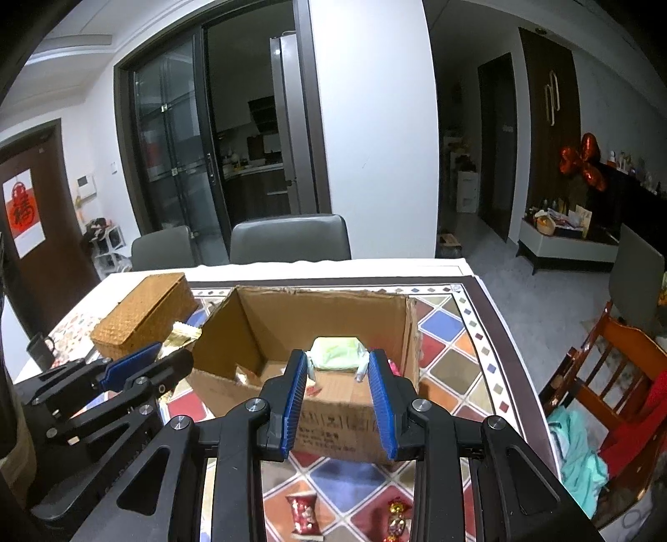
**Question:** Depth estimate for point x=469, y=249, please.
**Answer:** about 7.4 ft

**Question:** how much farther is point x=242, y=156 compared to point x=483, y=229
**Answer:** about 2.2 ft

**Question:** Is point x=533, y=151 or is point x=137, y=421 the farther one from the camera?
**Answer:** point x=533, y=151

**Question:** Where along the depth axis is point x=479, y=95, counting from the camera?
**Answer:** about 7.3 ft

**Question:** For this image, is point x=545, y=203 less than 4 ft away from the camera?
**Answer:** no

